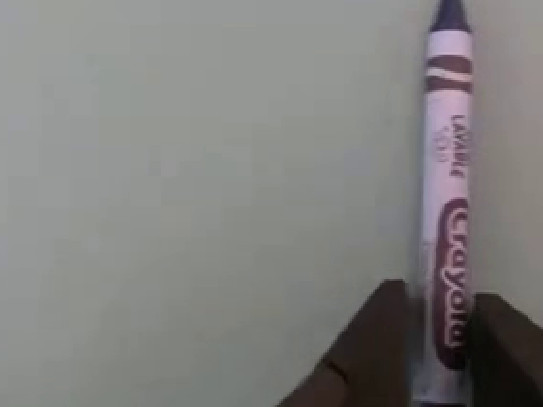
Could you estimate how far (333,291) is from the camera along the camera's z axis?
0.109m

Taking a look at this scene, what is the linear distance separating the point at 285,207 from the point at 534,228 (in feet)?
0.149

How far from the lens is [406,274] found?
0.108m

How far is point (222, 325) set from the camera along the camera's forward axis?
0.110m

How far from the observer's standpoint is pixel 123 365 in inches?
4.38

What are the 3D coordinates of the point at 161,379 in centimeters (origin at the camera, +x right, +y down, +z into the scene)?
(-1.8, 3.0, 11.0)

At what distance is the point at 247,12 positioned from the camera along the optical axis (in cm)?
11.9

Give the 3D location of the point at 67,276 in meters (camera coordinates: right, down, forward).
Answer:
(-0.035, 0.013, 0.115)

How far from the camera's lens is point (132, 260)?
4.49 inches

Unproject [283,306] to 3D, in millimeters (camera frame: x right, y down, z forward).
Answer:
(3, 18, 110)

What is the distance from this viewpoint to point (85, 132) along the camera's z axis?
0.391 ft

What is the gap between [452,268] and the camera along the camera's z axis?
10.2 centimetres

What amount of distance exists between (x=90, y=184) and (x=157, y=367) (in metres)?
0.035

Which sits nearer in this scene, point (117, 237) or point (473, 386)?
point (473, 386)

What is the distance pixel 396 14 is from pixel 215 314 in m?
0.065

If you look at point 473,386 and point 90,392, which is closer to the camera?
point 473,386

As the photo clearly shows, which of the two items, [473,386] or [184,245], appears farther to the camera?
[184,245]

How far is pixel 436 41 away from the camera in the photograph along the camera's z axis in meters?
0.109

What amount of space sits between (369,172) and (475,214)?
0.021 m

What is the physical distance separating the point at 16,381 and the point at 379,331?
0.215 ft
